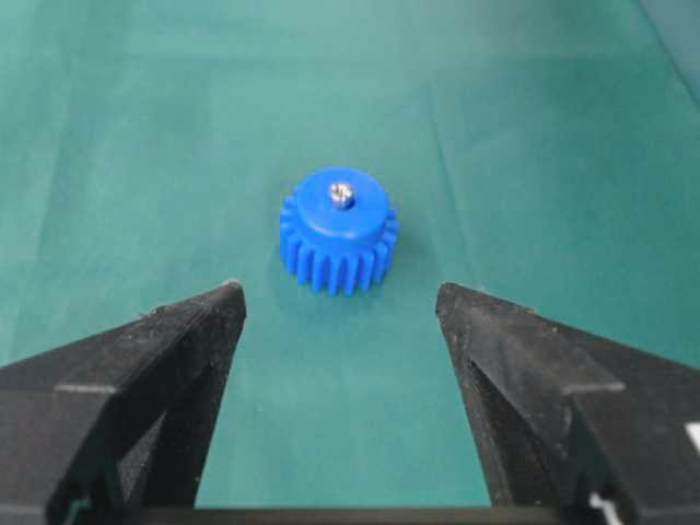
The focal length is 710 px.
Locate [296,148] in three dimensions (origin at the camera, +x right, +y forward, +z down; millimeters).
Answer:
(-31, 458, -80)

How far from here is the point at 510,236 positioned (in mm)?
433

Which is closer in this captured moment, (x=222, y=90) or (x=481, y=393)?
(x=481, y=393)

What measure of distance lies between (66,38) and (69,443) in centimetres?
48.5

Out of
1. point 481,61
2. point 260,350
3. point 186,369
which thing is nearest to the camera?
point 186,369

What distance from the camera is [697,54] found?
540mm

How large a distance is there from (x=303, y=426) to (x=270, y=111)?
22.5 centimetres

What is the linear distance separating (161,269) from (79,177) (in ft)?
0.281

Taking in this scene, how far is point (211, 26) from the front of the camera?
52.1cm

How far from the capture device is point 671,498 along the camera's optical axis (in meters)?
0.078

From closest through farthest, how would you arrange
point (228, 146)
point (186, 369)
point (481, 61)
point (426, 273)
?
1. point (186, 369)
2. point (426, 273)
3. point (228, 146)
4. point (481, 61)

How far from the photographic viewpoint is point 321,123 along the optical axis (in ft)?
1.555

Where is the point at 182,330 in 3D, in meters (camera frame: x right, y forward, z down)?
(-0.027, 0.116, 0.009)

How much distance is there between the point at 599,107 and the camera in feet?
1.687

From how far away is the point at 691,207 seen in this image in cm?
46.5

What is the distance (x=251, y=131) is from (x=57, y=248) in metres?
0.143

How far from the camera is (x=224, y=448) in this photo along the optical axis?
337 millimetres

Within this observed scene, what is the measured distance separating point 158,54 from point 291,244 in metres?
0.209

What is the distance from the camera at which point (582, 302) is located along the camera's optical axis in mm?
410

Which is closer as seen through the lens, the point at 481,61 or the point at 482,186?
the point at 482,186

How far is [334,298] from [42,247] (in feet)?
0.537

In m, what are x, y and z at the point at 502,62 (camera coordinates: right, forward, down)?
(0.118, 0.533, -0.158)
